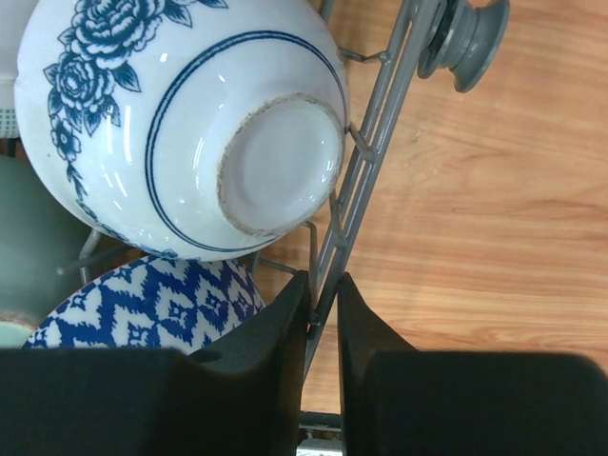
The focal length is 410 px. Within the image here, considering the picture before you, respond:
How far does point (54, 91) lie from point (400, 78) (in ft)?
0.311

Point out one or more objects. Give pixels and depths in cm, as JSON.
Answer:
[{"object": "dish rack", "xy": [373, 143], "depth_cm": 12.0}]

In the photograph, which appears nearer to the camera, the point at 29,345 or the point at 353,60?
the point at 29,345

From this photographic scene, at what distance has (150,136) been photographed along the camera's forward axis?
11.4 cm

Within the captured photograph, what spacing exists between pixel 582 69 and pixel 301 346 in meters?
0.195

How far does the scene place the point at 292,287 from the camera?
0.407ft

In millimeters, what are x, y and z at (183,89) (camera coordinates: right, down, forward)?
(-32, -37, 112)

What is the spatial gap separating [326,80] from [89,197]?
8.1cm

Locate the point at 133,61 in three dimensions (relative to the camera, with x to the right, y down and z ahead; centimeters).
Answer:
(-4.4, -4.3, 11.0)

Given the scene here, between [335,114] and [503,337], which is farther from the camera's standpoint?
[503,337]

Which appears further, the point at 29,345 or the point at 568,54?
the point at 568,54

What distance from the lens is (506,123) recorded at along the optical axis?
0.665ft

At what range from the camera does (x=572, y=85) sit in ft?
0.638

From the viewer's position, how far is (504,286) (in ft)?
0.771

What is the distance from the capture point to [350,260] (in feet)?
0.764

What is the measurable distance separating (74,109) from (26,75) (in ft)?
0.067

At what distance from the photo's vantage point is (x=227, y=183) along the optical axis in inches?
4.73

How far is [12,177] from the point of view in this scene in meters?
0.171
